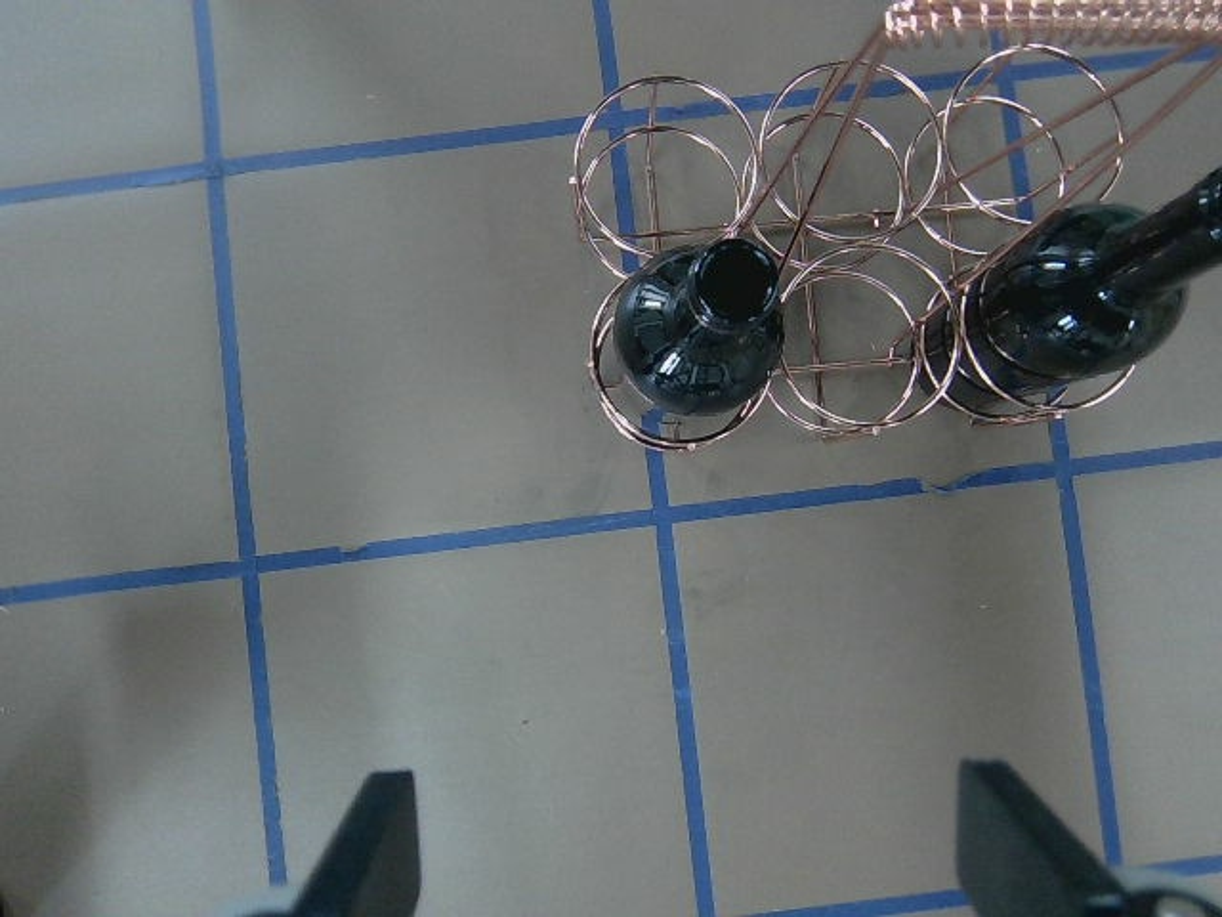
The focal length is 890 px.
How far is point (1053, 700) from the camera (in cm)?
51.7
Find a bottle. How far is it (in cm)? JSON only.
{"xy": [697, 314], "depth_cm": 27.6}
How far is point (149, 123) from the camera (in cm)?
53.2
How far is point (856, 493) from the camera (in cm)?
52.2
